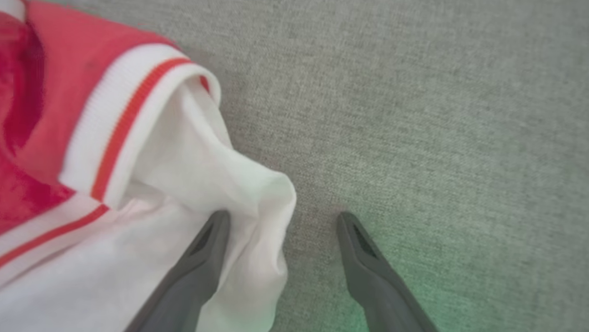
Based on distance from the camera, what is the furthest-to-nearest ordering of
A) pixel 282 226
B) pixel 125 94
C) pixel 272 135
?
pixel 272 135 > pixel 282 226 > pixel 125 94

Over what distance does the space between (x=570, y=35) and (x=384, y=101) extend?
0.277ft

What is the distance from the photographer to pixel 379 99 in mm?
111

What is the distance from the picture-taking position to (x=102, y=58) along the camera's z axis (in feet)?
0.22

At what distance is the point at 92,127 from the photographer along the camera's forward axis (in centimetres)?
6.6

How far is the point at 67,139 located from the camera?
0.07 metres

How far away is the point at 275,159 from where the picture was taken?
0.11 meters

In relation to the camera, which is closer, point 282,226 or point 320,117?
point 282,226

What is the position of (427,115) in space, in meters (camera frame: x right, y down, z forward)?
(0.051, -0.019, 0.109)

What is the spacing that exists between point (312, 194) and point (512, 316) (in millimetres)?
82

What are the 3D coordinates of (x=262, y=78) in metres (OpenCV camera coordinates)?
(-0.013, -0.036, 0.116)

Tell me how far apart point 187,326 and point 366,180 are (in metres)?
0.08

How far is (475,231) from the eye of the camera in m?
0.10

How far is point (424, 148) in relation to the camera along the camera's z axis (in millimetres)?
106

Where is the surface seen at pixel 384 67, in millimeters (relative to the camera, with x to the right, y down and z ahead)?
(36, -39, 115)

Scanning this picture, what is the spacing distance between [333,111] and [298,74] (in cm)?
2.1

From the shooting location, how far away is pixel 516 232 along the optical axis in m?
0.10

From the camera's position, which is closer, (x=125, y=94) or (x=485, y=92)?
(x=125, y=94)

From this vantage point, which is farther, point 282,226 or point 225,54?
point 225,54

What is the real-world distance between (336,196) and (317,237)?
17 mm

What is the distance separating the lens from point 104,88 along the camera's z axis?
0.07m

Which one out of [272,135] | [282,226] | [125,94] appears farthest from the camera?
[272,135]

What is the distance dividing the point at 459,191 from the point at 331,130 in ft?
0.17
